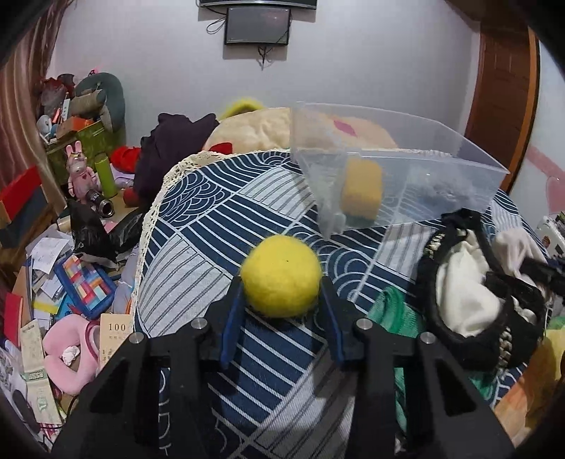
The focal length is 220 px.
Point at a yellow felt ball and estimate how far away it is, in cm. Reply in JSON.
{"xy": [281, 271], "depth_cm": 10.8}
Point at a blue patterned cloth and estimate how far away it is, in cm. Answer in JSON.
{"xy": [281, 400], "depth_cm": 9.0}
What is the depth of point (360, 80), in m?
1.267
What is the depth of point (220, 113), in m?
1.314
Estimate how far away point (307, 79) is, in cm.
124.1
